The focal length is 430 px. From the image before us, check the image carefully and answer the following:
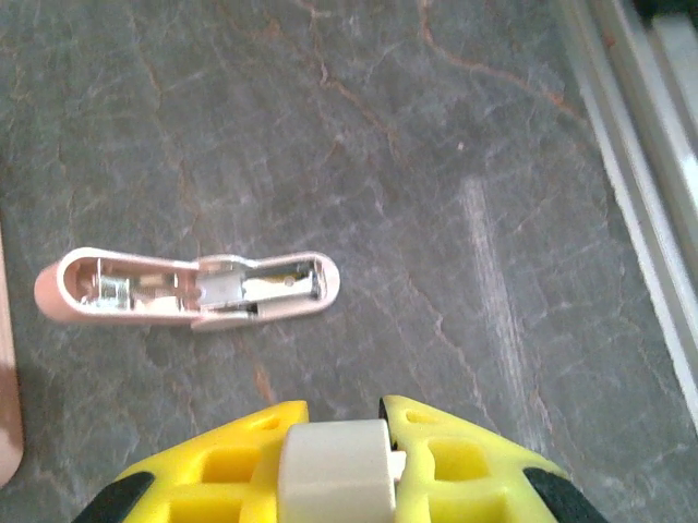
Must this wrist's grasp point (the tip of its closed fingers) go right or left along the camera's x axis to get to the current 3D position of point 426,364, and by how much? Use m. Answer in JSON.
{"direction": "right", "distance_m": 0.037}

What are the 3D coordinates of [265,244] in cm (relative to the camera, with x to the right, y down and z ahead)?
(-3.8, -0.9, 20.7)

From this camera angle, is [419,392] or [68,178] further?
[68,178]

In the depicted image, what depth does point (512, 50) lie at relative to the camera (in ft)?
0.800

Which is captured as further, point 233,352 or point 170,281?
point 233,352

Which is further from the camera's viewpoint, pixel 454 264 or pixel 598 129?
pixel 598 129

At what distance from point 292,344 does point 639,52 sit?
0.844ft

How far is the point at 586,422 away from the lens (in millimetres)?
190

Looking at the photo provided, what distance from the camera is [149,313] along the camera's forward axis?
15.2 centimetres

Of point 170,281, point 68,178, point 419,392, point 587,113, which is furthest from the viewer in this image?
point 587,113

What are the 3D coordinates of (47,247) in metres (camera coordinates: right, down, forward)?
(-0.141, -0.007, 0.202)

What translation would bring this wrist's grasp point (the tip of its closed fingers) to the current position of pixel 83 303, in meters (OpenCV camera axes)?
(-0.084, -0.022, 0.041)

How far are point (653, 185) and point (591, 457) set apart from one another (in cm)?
14.1

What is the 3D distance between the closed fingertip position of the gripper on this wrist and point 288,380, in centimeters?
10.2

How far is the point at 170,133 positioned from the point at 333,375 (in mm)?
148

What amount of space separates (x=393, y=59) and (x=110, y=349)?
0.208 metres

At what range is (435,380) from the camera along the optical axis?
19.3cm

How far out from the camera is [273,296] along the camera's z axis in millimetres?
184

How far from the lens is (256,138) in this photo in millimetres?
222

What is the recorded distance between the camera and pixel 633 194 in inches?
8.68

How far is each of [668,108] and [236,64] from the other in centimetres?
24.0

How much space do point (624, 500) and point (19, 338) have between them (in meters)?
0.275

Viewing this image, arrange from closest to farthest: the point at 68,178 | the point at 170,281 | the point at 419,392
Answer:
1. the point at 170,281
2. the point at 419,392
3. the point at 68,178

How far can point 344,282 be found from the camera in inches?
8.01

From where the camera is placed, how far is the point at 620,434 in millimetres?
189

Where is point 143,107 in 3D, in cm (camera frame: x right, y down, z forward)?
(-10.6, -8.2, 22.5)

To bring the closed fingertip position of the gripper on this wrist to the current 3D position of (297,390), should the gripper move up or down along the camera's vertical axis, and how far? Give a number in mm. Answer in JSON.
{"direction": "down", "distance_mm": 22}
